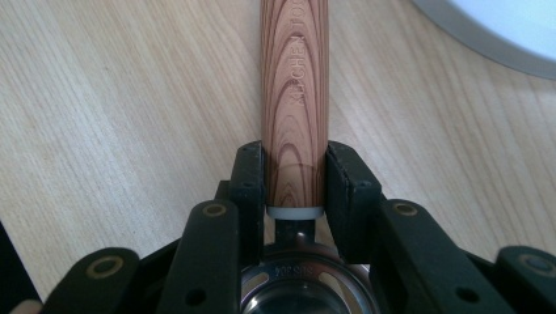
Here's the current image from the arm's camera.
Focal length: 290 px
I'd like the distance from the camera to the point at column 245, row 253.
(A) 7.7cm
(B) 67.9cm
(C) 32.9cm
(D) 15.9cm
A
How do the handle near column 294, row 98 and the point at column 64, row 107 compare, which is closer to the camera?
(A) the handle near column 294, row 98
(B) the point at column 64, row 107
A
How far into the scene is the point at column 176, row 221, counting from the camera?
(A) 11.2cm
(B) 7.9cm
A
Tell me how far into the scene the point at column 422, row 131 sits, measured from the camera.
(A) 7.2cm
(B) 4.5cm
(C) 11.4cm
C
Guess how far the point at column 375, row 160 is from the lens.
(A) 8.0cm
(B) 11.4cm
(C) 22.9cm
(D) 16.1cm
B
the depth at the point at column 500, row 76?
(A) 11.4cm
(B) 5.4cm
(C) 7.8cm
A
